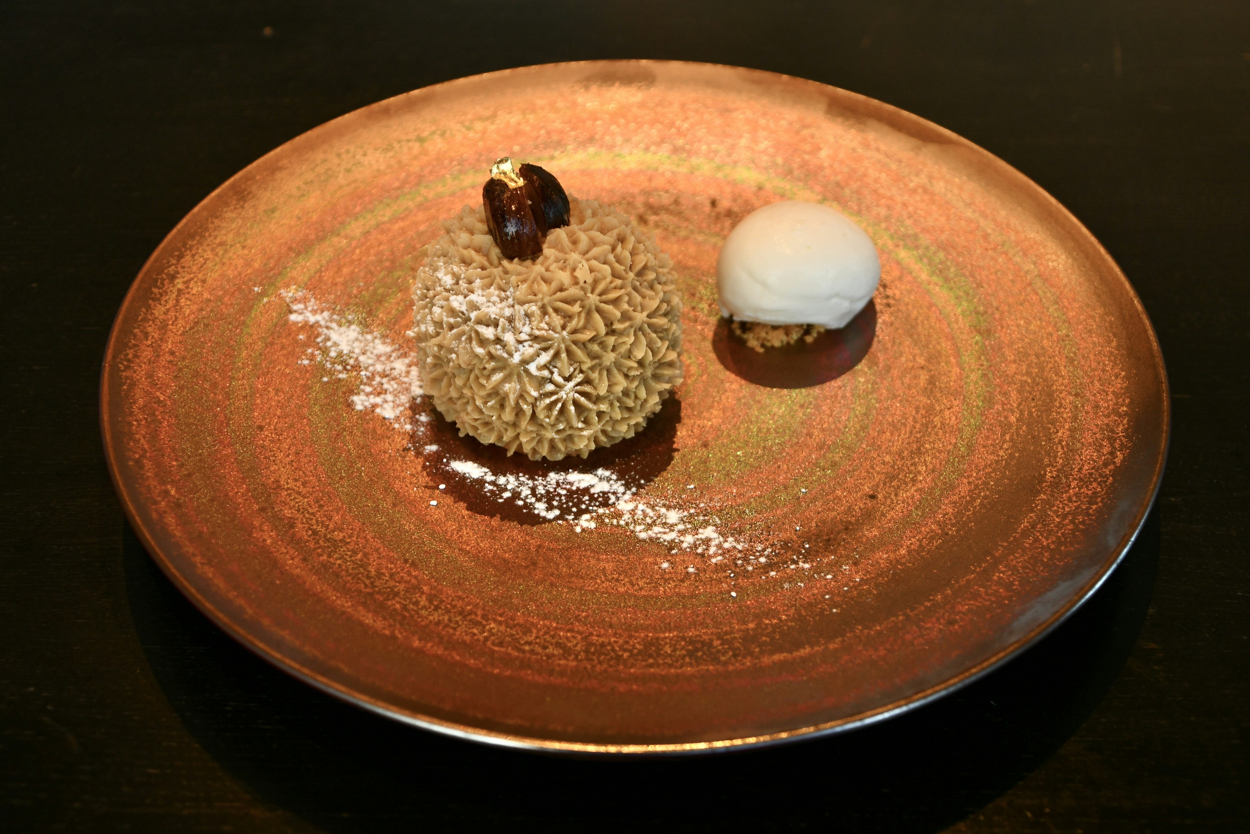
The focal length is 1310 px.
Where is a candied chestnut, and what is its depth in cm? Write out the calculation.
Position in the image: (523, 207)
Edges: (510, 159), (530, 256)
Size in the image = sqrt((530 - 510)**2 + (256 - 159)**2) = 99 px
Physical size ~ 2.5 cm
Depth = focal length * physical size / size in the image = 1310 * 2.5 / 99 = 33.1 cm
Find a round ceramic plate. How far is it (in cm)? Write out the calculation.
Position in the image: (680, 519)
Edges: (103, 414), (1160, 429)
Size in the image = sqrt((1160 - 103)**2 + (429 - 414)**2) = 1057 px
Physical size ~ 27.8 cm
Depth = focal length * physical size / size in the image = 1310 * 27.8 / 1057 = 34.5 cm
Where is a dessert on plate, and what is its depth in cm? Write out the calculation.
Position in the image: (545, 320)
Edges: (483, 188), (613, 443)
Size in the image = sqrt((613 - 483)**2 + (443 - 188)**2) = 286 px
Physical size ~ 7.2 cm
Depth = focal length * physical size / size in the image = 1310 * 7.2 / 286 = 33.0 cm
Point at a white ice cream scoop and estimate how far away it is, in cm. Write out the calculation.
Position in the image: (797, 266)
Edges: (716, 269), (880, 264)
Size in the image = sqrt((880 - 716)**2 + (269 - 264)**2) = 164 px
Physical size ~ 4.6 cm
Depth = focal length * physical size / size in the image = 1310 * 4.6 / 164 = 36.7 cm
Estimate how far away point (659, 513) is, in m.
0.34
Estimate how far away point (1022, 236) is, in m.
0.39
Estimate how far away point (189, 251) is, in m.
0.38
